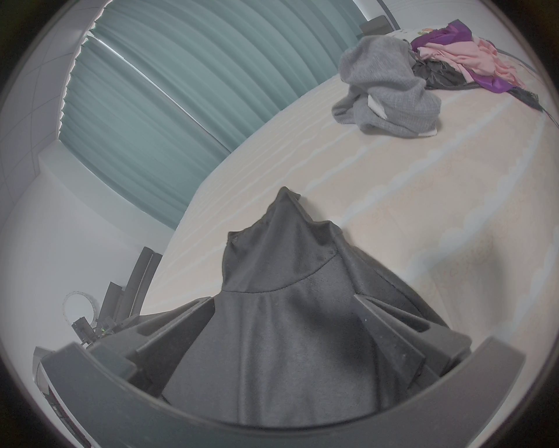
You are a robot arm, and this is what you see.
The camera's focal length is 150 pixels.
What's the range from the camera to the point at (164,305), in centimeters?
34.8 centimeters.
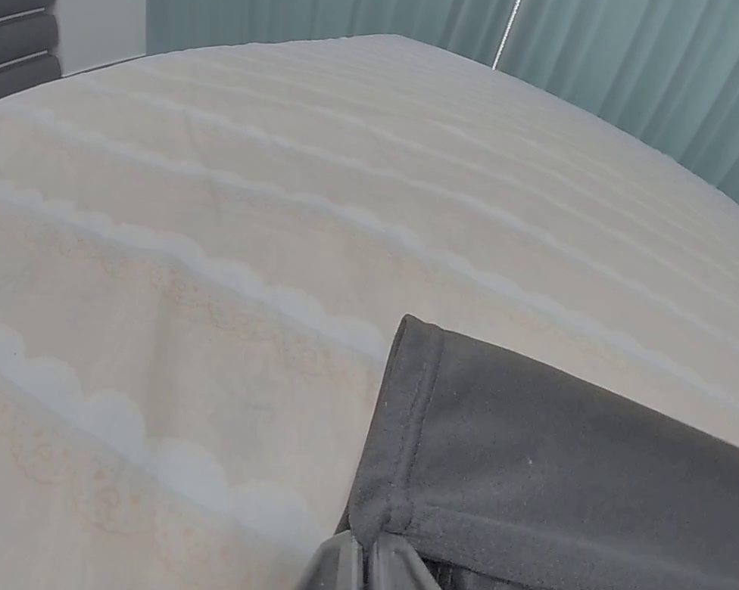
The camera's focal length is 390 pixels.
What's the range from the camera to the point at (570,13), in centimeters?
114.2 centimeters.
